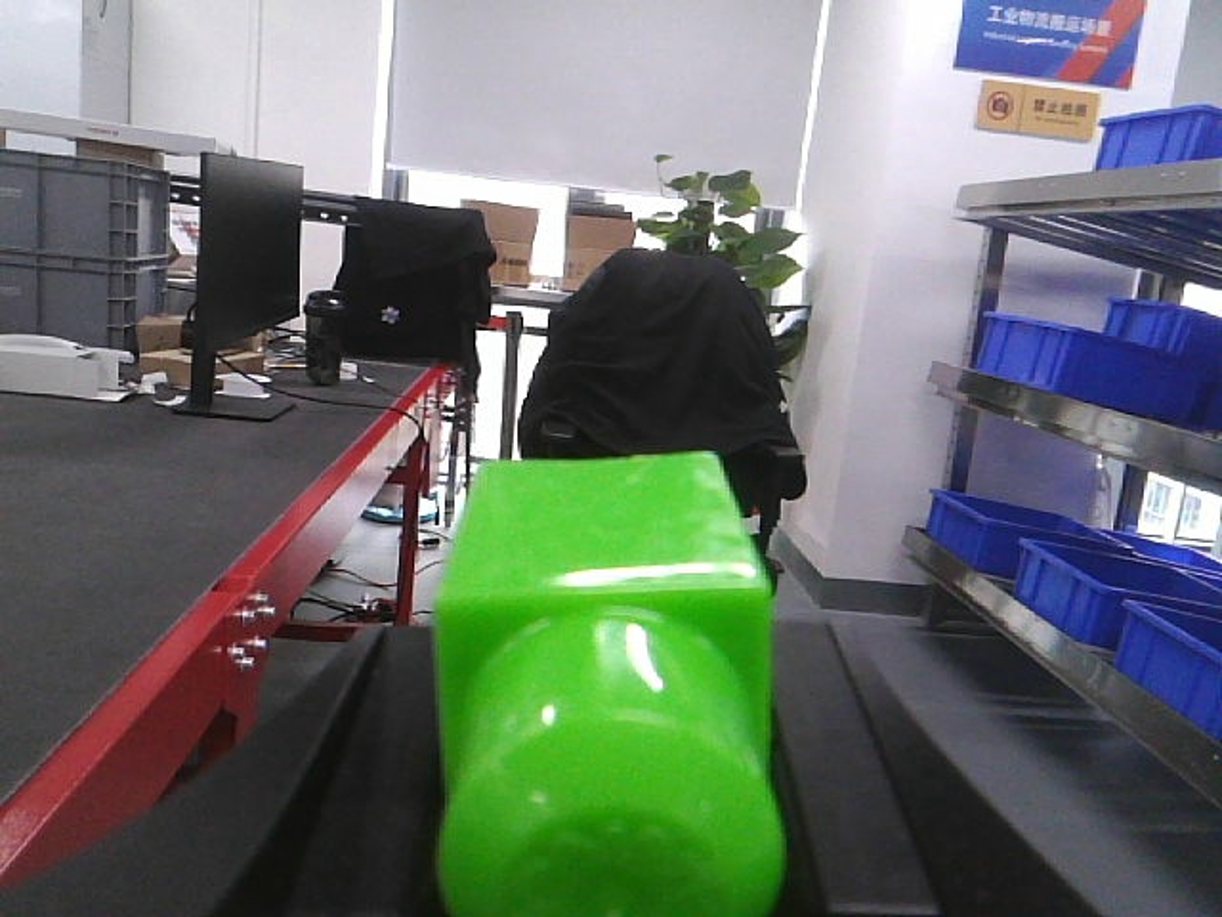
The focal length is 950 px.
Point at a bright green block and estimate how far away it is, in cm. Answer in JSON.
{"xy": [602, 650], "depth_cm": 8.4}
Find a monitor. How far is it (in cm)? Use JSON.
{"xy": [249, 270], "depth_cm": 165.2}
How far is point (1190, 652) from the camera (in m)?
1.80
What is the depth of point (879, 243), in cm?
284.5
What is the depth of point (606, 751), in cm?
7.7
